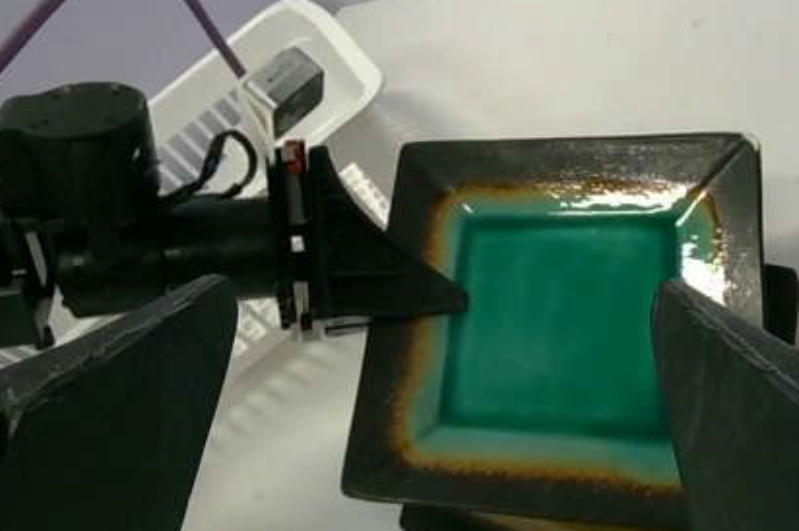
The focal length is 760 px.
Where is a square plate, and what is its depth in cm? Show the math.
Location: (518, 406)
Opposite edges: (538, 517), (580, 137)
Apparent size = sqrt((580 - 538)^2 + (517 - 137)^2) = 382 px
Actual size: about 20.2 cm
Distance from the camera = focal length * actual size / apparent size = 760 * 20.2 / 382 = 40.2 cm
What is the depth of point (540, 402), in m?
0.383
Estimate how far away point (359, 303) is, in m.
0.398
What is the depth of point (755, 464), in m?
0.093
